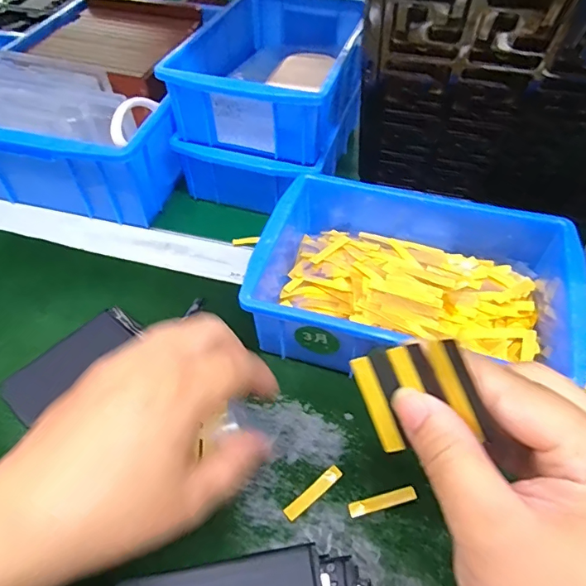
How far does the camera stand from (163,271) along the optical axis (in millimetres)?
372

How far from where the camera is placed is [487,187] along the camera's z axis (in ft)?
1.284

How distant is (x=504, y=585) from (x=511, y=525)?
0.62 inches

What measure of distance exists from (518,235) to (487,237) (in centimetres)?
2.0

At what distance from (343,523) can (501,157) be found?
0.282 m

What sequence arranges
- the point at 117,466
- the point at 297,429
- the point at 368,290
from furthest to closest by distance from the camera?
the point at 368,290
the point at 297,429
the point at 117,466

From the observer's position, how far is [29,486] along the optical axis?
17.0 centimetres

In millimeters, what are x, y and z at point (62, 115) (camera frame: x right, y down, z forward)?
(-194, -150, 391)

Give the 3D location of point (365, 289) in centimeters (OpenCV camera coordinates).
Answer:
(5.0, -0.3, 32.4)

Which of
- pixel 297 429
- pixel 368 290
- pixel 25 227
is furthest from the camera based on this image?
pixel 25 227

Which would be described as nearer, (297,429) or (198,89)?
(297,429)

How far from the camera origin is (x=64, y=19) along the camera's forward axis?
20.55 inches

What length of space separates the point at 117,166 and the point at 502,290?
0.978 feet

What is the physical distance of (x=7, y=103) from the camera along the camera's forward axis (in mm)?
399

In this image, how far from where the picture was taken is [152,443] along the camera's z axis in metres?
0.177

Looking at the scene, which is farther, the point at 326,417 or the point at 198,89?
the point at 198,89

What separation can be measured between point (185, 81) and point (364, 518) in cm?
31.5

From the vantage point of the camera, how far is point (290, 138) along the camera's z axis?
35.5cm

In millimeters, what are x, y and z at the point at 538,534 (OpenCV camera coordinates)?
(68, 67, 130)

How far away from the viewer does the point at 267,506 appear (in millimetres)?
265

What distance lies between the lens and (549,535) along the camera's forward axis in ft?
0.425

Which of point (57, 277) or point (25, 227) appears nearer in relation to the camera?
point (57, 277)

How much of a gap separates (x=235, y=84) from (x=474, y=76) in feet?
0.535
